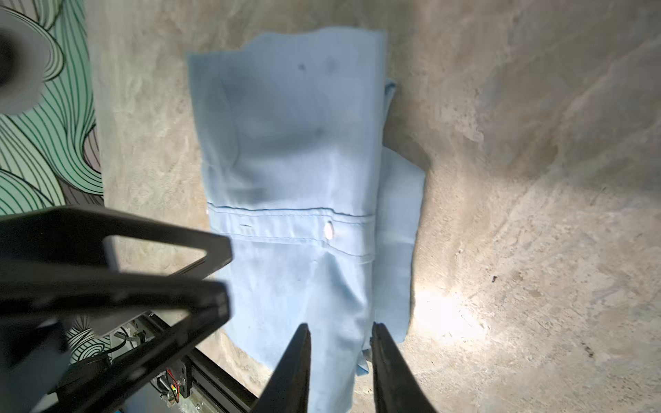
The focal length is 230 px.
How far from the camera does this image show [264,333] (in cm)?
21.1

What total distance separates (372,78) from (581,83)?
4.64 inches

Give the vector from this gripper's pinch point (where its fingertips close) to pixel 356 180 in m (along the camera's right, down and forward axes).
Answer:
(0.012, -0.064, 0.050)

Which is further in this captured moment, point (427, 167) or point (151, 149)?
point (151, 149)

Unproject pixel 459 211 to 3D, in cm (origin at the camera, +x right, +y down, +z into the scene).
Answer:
(8.7, 0.6, 17.0)

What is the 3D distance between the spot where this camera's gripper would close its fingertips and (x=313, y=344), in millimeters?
84

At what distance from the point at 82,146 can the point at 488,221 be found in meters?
0.807

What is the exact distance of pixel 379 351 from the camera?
7.7 cm

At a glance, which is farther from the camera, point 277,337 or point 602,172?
point 277,337

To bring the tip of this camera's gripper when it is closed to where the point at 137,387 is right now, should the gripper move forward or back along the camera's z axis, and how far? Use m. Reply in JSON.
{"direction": "back", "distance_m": 0.020}

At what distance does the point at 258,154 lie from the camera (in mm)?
164

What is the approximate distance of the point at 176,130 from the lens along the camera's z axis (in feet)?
1.148

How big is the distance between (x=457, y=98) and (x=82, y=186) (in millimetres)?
791

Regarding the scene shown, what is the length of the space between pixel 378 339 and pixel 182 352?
69 millimetres

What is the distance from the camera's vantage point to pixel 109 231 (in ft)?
0.384

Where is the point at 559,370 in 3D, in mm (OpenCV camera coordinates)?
(143, 102, 151)

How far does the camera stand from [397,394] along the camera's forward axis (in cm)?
6.1

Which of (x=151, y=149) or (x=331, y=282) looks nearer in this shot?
(x=331, y=282)

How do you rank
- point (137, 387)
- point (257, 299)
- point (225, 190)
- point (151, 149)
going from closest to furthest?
point (137, 387) < point (225, 190) < point (257, 299) < point (151, 149)

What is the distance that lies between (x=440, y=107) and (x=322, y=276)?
5.62 inches

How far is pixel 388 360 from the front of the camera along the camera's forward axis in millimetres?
73

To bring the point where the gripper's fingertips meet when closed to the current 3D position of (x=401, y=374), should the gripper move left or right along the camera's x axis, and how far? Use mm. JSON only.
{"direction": "right", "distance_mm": 19}

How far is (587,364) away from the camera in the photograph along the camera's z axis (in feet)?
0.470

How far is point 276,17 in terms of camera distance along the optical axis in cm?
23.2

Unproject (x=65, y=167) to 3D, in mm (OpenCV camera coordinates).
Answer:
(-617, -75, 521)

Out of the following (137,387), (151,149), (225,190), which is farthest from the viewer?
(151,149)

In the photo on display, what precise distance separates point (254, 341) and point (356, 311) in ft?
0.409
